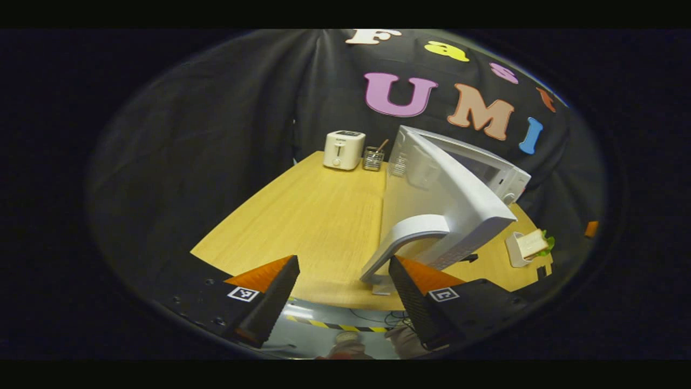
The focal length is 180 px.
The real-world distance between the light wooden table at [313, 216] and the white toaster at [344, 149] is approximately 32.5 cm.
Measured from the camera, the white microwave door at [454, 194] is 11.3 cm away.
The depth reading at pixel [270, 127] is 64.8 cm.
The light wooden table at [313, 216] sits 39.3 cm from the camera.
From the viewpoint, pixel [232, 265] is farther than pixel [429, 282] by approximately 13.6 cm.
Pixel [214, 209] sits 51.6 cm from the camera.
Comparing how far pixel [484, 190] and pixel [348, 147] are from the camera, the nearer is pixel [484, 190].
